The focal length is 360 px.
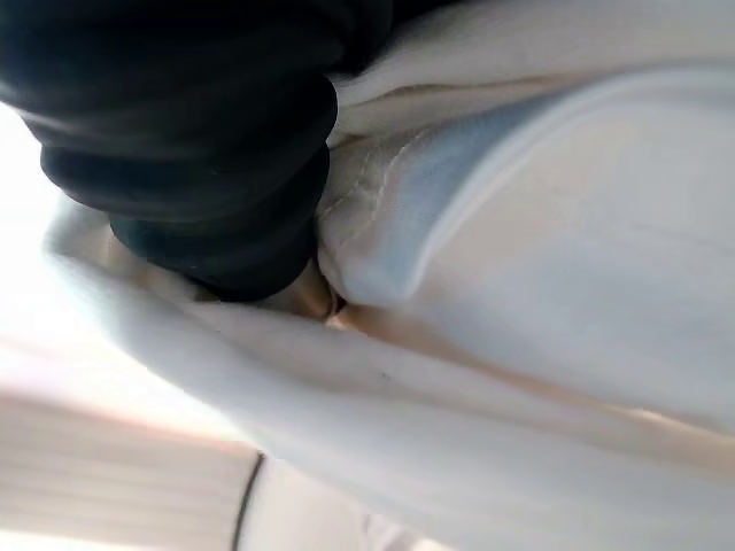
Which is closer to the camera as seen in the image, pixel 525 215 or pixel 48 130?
pixel 48 130

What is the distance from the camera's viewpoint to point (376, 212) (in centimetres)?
7.3

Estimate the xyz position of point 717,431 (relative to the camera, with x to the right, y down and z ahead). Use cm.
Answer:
(8.0, 3.0, 7.7)

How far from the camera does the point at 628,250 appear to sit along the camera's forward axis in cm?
7.3

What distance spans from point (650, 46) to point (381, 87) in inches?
1.72

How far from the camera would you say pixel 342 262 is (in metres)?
0.078

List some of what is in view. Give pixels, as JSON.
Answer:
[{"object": "white garment", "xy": [551, 230]}]

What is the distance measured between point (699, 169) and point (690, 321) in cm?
3.0

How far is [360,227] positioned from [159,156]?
0.038 metres

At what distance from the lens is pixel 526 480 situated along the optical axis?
0.226ft

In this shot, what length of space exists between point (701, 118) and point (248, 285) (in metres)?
0.088

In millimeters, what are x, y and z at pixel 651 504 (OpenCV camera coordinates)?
(57, 41, 67)

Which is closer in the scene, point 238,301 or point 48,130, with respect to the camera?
point 48,130

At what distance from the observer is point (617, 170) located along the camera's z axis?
0.224ft

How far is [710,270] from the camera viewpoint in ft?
0.227

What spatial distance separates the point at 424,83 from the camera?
0.063 meters

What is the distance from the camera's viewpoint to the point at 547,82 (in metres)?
0.062
